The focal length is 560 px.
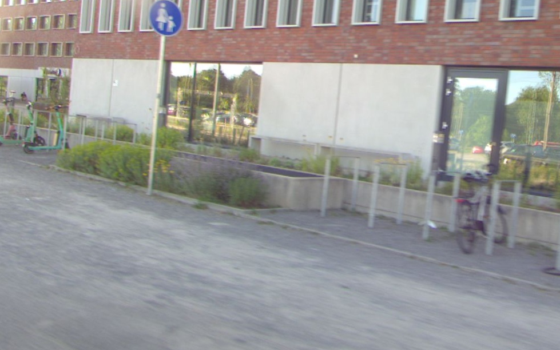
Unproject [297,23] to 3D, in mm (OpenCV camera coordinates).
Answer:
(514, -4130, 16083)

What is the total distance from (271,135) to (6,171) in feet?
22.5

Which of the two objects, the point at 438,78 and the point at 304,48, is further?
the point at 304,48

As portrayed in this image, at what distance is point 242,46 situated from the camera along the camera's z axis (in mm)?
17302

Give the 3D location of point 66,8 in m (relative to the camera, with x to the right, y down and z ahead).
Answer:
(-23.20, -17.87, 68.08)

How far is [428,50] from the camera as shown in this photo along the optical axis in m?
12.8

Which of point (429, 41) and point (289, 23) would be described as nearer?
point (429, 41)

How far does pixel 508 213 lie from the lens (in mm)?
8364

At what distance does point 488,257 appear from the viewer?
7.09m

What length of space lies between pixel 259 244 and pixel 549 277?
3.53m

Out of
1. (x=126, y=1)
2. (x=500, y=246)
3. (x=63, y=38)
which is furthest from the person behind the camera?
(x=63, y=38)

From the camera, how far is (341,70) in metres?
14.6

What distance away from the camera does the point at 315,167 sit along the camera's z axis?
11541 millimetres

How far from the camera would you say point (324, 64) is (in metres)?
15.0

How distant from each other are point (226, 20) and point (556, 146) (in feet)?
36.4

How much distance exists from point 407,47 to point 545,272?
780 cm

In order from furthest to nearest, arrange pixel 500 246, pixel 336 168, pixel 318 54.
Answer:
1. pixel 318 54
2. pixel 336 168
3. pixel 500 246

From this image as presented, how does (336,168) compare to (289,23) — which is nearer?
(336,168)

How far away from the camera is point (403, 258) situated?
272 inches

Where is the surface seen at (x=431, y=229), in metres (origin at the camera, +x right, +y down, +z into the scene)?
(2.40, 0.84, 8.72)

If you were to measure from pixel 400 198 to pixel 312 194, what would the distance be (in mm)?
1546

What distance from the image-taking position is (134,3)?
2112 centimetres

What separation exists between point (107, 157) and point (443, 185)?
6773 mm
